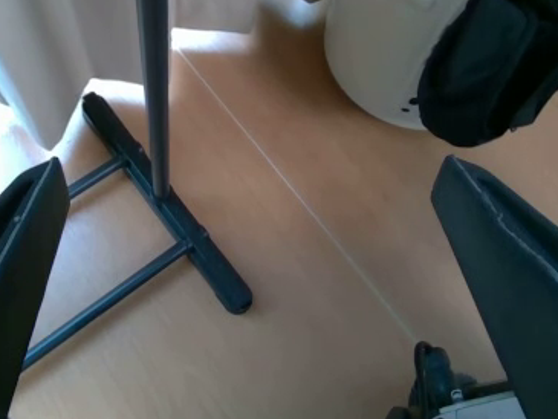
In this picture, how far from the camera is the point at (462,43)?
The camera depth at the point at (462,43) is 21.5 inches.

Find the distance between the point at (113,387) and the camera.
Judging by eye, the point at (113,387) is 25.5 inches from the camera.

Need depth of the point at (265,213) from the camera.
In camera coordinates, the point at (265,213) has a depth of 30.5 inches.

